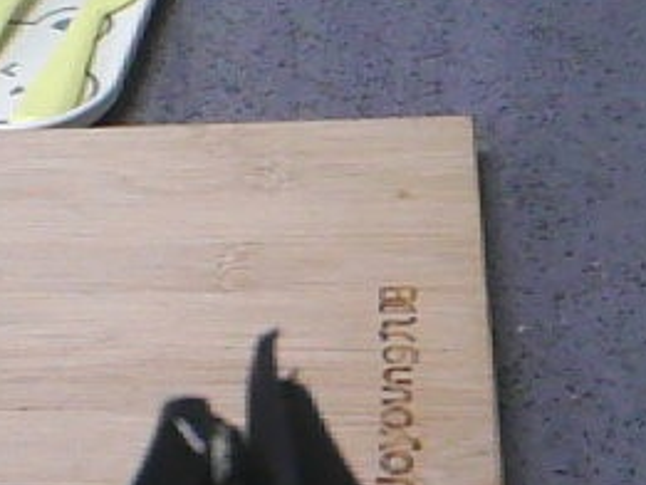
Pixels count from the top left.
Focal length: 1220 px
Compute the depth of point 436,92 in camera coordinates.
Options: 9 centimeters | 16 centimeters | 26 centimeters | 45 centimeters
45 centimeters
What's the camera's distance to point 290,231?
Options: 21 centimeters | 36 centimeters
36 centimeters
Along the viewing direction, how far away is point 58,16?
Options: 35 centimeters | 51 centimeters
51 centimeters
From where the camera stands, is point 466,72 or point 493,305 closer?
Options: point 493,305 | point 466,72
point 493,305
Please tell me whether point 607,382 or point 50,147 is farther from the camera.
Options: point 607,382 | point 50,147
point 50,147
